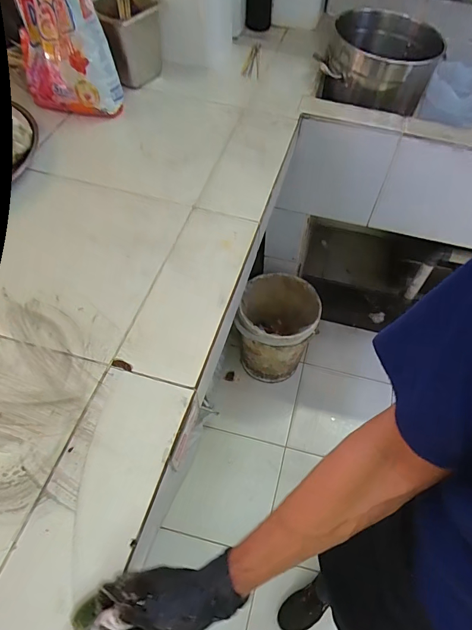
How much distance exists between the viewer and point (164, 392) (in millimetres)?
566

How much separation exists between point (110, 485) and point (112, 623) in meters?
0.184

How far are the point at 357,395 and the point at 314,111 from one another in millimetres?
1116

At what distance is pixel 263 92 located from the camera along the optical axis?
1.300 m

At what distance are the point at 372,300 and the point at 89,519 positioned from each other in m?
1.909

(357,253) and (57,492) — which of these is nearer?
(57,492)

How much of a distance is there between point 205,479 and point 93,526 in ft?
3.117

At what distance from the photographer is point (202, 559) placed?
4.001ft

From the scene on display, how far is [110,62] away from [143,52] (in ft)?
0.529

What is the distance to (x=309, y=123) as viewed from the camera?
106.9 cm

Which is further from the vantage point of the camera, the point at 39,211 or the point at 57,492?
the point at 39,211

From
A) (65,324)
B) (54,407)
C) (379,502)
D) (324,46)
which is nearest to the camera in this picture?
(379,502)

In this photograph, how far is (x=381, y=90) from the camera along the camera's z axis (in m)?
1.198

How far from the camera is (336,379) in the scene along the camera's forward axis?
1693 mm

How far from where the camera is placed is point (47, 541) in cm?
43.9

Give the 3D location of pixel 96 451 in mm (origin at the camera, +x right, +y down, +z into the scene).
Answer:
(-201, 203, 519)

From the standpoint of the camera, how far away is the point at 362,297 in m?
2.095

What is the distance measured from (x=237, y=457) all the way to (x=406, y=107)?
4.366 feet

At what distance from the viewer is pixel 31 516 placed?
1.499 feet

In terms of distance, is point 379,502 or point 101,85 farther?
point 101,85

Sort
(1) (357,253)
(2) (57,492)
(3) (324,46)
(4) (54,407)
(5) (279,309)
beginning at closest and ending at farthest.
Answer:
(2) (57,492)
(4) (54,407)
(3) (324,46)
(5) (279,309)
(1) (357,253)

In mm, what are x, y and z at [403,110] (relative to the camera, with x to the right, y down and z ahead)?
(546, -632, 1313)

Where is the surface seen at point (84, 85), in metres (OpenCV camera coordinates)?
(-0.349, -0.509, 0.988)
